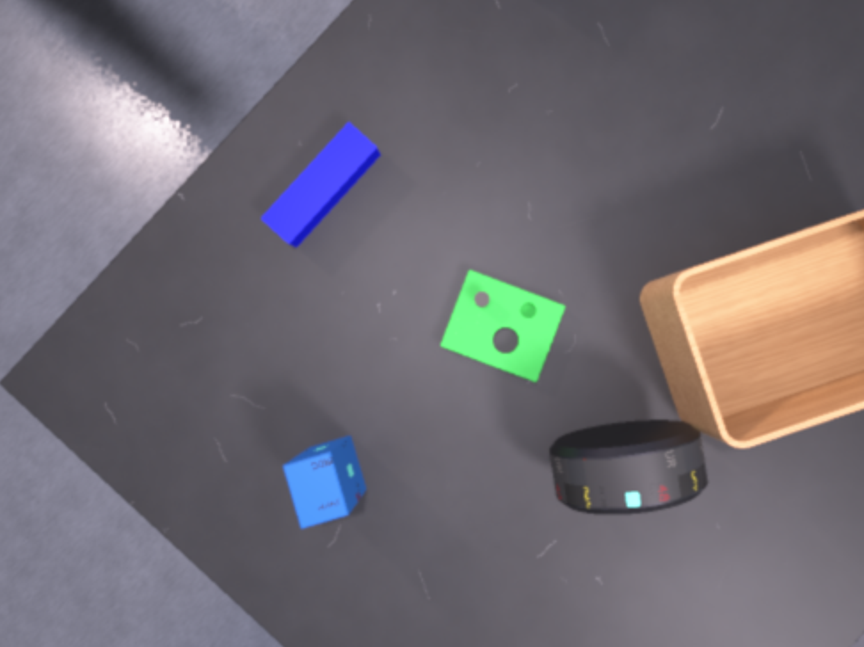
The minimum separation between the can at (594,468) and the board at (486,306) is 4 centimeters.
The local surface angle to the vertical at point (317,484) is 90°.
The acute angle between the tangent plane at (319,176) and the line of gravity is 90°.
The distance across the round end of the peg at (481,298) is 1 centimeter.
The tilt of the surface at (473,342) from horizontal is 0°.
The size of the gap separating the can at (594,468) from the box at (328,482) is 11 centimeters.
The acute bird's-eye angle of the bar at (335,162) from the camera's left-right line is 48°.
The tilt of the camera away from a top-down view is 4°.
